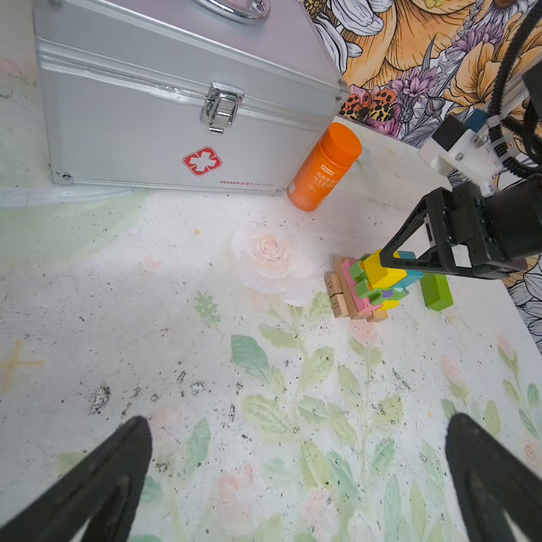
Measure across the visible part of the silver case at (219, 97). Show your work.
Real size ~ 25.6 cm
Edge pixels: (42, 97), (347, 97)
Size in the image = 347 - 42 = 305 px
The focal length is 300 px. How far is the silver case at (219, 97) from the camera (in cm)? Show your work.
Depth = focal length * real size / size in the image = 300 * 25.6 / 305 = 25.2 cm
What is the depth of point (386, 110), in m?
0.71
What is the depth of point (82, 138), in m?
0.25
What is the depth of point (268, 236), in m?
0.38
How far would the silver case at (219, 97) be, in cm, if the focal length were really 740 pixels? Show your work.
Depth = focal length * real size / size in the image = 740 * 25.6 / 305 = 62.1 cm
